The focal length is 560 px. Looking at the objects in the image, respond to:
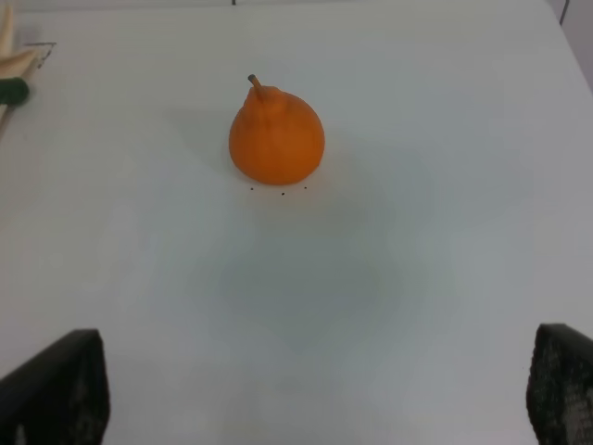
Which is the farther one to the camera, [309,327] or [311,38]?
[311,38]

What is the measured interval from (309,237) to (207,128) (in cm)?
18.1

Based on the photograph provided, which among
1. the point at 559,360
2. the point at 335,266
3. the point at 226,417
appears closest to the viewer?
the point at 559,360

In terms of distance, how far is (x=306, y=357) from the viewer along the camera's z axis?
402mm

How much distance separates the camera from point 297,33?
2.213ft

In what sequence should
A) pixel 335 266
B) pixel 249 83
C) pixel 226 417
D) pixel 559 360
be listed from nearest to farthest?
pixel 559 360 < pixel 226 417 < pixel 335 266 < pixel 249 83

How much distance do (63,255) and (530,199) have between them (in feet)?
1.318

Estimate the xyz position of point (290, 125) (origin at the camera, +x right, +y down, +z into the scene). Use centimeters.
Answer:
(-0.3, -8.1, 45.0)

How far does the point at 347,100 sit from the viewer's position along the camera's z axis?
0.586 meters

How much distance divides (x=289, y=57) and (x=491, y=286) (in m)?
0.356

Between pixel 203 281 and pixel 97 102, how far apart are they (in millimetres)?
280

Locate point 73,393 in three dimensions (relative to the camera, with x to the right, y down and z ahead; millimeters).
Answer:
(-40, 30, 102)

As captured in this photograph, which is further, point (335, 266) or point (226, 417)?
point (335, 266)

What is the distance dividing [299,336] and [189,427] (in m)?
0.098

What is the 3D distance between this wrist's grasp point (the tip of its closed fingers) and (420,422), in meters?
0.278

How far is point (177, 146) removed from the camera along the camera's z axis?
0.558 m

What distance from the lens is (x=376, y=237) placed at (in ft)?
1.534

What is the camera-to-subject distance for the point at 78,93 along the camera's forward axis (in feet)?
2.054

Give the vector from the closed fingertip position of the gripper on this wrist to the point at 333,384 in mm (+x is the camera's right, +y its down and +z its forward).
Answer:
(22, 79, 269)

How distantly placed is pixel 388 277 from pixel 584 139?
245mm

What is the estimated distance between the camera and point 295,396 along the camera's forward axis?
0.385 meters

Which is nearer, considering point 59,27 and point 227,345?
point 227,345

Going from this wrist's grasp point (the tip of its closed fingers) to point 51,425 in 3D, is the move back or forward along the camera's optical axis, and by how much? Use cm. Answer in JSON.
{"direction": "back", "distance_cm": 2.5}

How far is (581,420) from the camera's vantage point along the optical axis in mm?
102

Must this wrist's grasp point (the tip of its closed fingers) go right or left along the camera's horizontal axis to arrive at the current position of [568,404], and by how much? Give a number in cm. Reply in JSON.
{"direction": "right", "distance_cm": 4.7}

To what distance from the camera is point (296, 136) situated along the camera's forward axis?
454 mm

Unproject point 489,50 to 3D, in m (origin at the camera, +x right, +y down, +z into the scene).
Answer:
(0.216, -0.194, 0.625)
